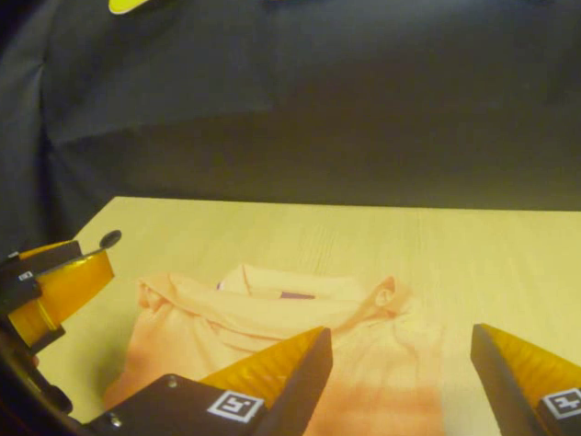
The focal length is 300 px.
| sensor-to-pale wooden tabletop at (548, 277) distance | 239 mm |
| camera proximity the orange shirt at (334, 390) vs point (254, 47) | the orange shirt at (334, 390) |
| point (329, 44) distance from viewpoint | 282 mm |
